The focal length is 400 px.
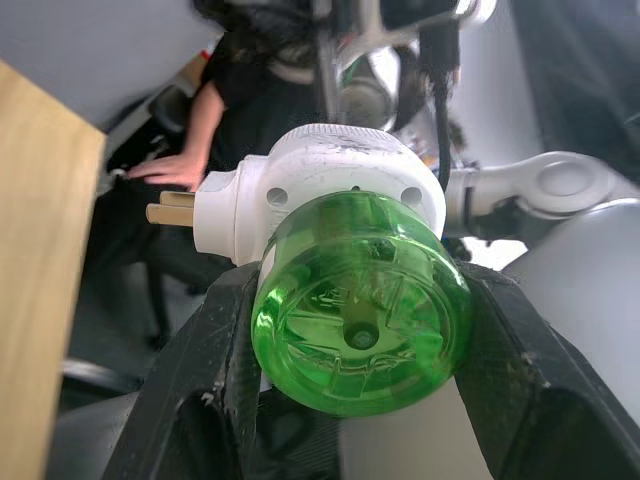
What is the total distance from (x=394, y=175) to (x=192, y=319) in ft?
0.20

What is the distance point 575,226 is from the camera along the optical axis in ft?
0.89

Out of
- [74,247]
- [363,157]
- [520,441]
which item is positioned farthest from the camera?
[74,247]

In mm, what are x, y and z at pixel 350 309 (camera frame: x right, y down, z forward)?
(6, 13, 75)

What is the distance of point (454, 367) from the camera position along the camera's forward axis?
0.08 meters

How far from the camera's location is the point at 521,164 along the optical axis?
32.1 centimetres

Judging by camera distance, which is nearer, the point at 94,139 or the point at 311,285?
the point at 311,285

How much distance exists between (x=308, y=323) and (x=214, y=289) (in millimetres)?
20

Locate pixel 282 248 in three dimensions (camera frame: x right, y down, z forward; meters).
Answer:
(-0.007, 0.002, 0.080)

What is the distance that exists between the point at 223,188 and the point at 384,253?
6.0 centimetres

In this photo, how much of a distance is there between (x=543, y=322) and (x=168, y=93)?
0.97m

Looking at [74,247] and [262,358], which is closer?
[262,358]

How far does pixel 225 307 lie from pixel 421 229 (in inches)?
1.60

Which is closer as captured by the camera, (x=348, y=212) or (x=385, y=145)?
(x=348, y=212)

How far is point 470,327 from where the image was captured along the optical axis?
76 mm

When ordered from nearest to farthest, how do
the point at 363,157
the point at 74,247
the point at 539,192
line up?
the point at 363,157 < the point at 539,192 < the point at 74,247

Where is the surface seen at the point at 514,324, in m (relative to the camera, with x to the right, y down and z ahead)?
(0.033, 0.014, 0.066)

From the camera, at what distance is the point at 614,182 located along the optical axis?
0.898 ft

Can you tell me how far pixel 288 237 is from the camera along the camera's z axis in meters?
0.08

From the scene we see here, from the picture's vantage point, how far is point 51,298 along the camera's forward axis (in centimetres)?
31.9

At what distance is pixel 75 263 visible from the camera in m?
0.36

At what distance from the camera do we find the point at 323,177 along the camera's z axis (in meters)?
0.10

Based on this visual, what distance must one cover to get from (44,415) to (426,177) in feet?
0.99
